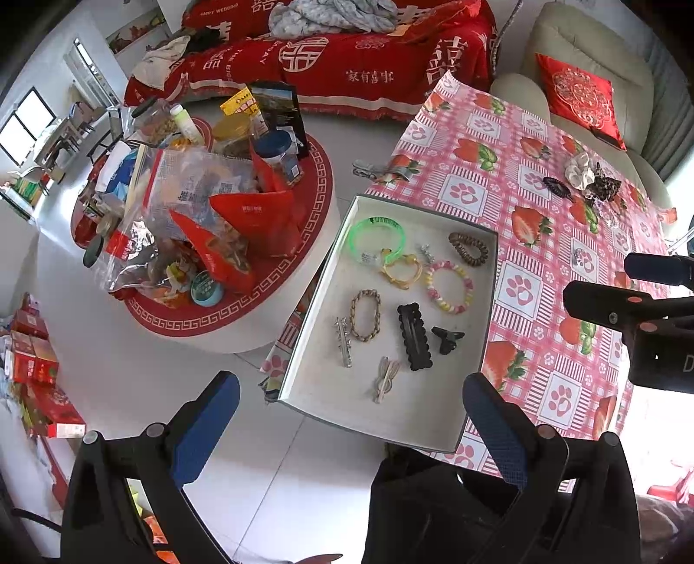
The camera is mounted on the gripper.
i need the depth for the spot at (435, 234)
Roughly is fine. Roughly 36 centimetres
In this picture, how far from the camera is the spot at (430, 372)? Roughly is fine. Roughly 30 centimetres
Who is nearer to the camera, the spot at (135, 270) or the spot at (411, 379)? The spot at (411, 379)
